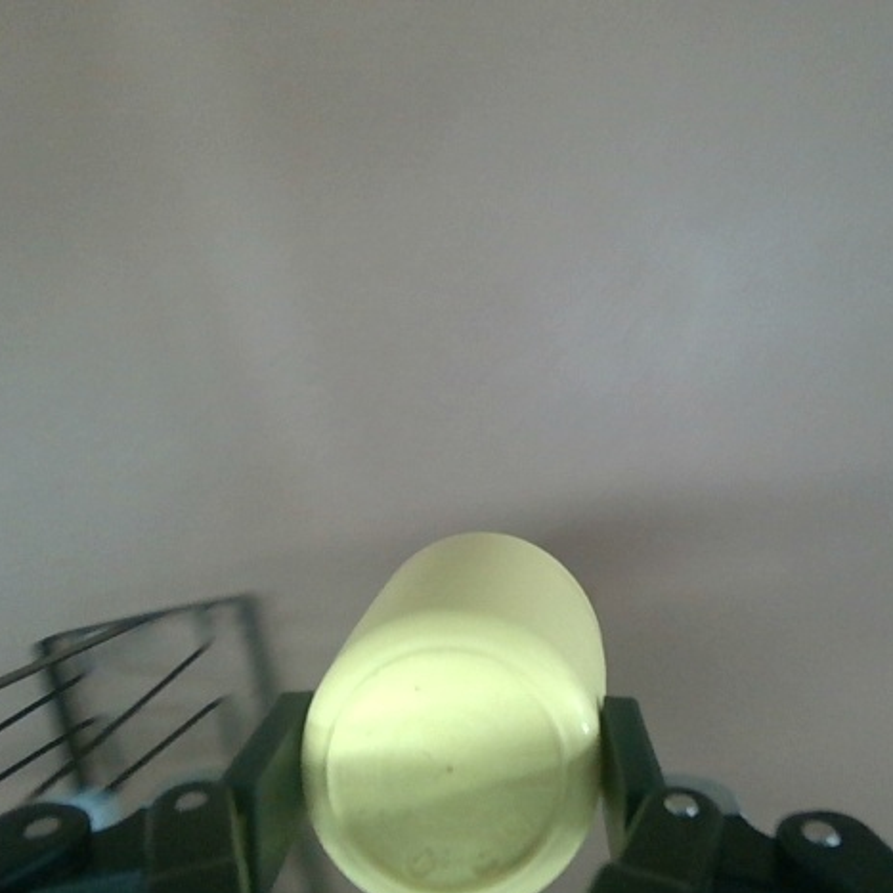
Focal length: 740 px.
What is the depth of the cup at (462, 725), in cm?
13.6
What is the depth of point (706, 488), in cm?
36.9
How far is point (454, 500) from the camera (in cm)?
38.8
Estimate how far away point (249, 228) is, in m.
0.393
